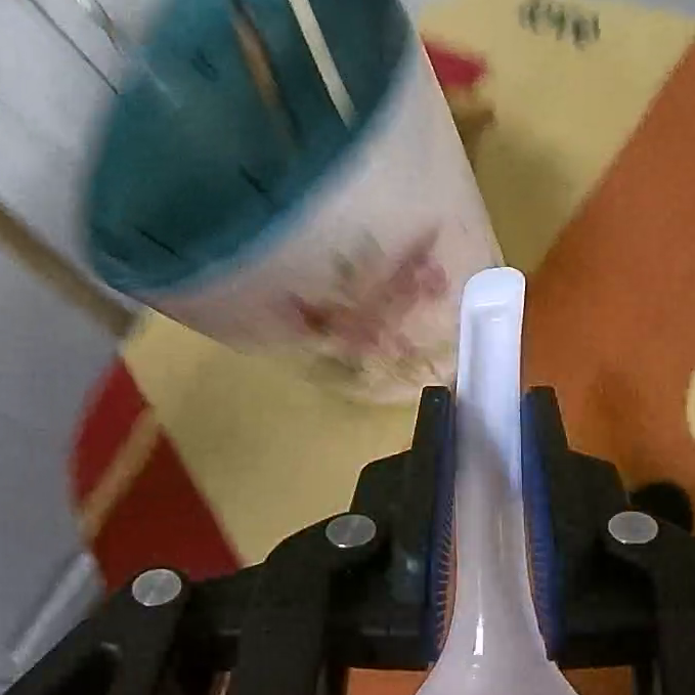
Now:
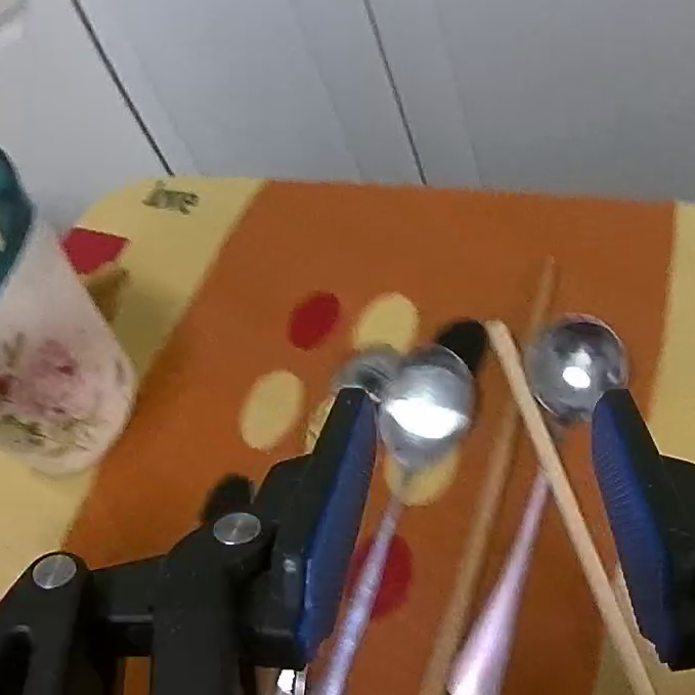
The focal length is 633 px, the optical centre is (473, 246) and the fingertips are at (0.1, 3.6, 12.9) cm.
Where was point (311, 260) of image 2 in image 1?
out of view
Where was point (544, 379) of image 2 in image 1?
out of view
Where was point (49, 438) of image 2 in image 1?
[371, 371]
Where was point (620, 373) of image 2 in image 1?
out of view
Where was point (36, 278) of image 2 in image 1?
[404, 143]
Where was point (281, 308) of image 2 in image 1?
out of view
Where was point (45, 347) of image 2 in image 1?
[402, 254]
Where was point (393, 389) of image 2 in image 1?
out of view
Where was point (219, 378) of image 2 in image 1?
[653, 317]
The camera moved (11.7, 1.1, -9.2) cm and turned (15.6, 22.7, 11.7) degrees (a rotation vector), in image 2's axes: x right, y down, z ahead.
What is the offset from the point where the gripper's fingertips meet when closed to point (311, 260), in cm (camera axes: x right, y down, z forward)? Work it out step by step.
In image 1: out of view, so can't triangulate
Estimated depth ≈ 34.6 cm
Right of the camera = (x - centre x) × depth / focal length = (311 - 473) × 34.6 / 633 = -8.9 cm
Down from the camera = (y - centre y) × depth / focal length = (260 - 246) × 34.6 / 633 = 0.8 cm
Offset = (right, down, depth) - fingertips = (-8.9, 0.8, 34.6) - (0.1, 3.6, 12.9) = (-9.0, -2.8, 21.7) cm
Between the fingers? no
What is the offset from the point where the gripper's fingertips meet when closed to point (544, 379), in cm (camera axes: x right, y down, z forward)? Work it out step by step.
In image 1: out of view, so can't triangulate
Estimated depth ≈ 24.9 cm
Right of the camera = (x - centre x) × depth / focal length = (544 - 473) × 24.9 / 633 = 2.8 cm
Down from the camera = (y - centre y) × depth / focal length = (379 - 246) × 24.9 / 633 = 5.2 cm
Offset = (right, down, depth) - fingertips = (2.8, 5.2, 24.9) - (0.1, 3.6, 12.9) = (2.7, 1.6, 12.0) cm
Between the fingers? no
